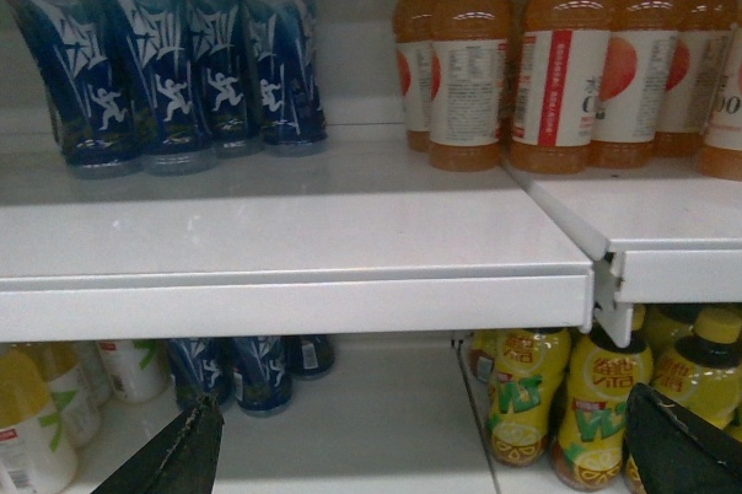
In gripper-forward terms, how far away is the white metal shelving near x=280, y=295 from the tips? 0.159 meters
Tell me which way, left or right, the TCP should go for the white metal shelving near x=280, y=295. Left
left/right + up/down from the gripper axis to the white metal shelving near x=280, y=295 0.058 meters to the left, then 0.062 meters down
